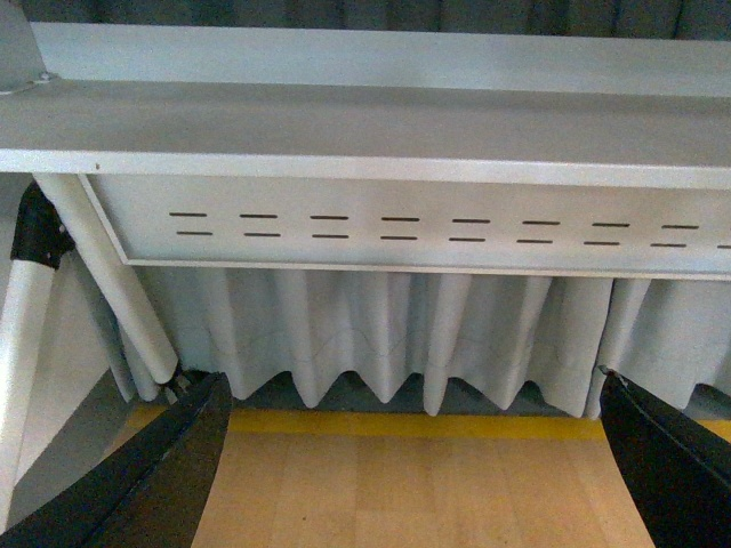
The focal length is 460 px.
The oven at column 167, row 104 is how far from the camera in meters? Not found
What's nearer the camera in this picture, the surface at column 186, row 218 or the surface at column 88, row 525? surface at column 88, row 525
